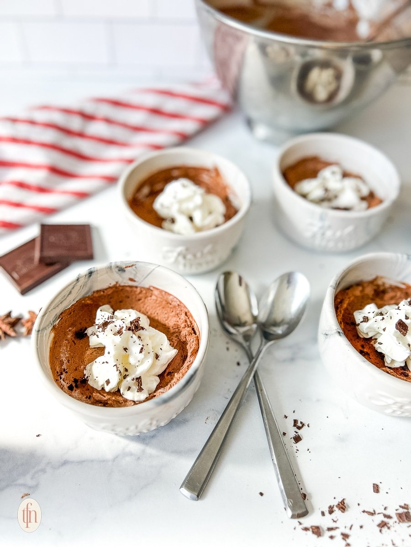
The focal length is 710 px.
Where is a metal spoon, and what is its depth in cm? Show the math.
Position in the image: (244, 333)
Opposite edges: (226, 271), (298, 517)
Span in pixels = sqrt((298 - 226)**2 + (517 - 271)**2) = 256 px
True span ~ 14.8 cm
Distance = focal length * true span / span in pixels = 710 * 14.8 / 256 = 41.0 cm
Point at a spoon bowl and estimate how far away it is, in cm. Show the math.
Position in the image: (236, 307)
Opposite edges: (227, 271), (246, 346)
Span in pixels = sqrt((246 - 227)**2 + (346 - 271)**2) = 77 px
True span ~ 4.5 cm
Distance = focal length * true span / span in pixels = 710 * 4.5 / 77 = 41.5 cm
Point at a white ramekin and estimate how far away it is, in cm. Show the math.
Position in the image: (151, 406)
Opposite edges: (115, 262), (132, 434)
Span in pixels = sqrt((132 - 115)**2 + (434 - 262)**2) = 173 px
True span ~ 8.8 cm
Distance = focal length * true span / span in pixels = 710 * 8.8 / 173 = 36.1 cm
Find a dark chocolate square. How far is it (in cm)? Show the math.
Position in the image: (64, 243)
Opposite edges: (36, 246), (92, 240)
Span in pixels = sqrt((92 - 36)**2 + (246 - 240)**2) = 56 px
True span ~ 3.5 cm
Distance = focal length * true span / span in pixels = 710 * 3.5 / 56 = 44.4 cm
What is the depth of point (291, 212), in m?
0.45
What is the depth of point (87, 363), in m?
0.38
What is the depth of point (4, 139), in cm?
48.3
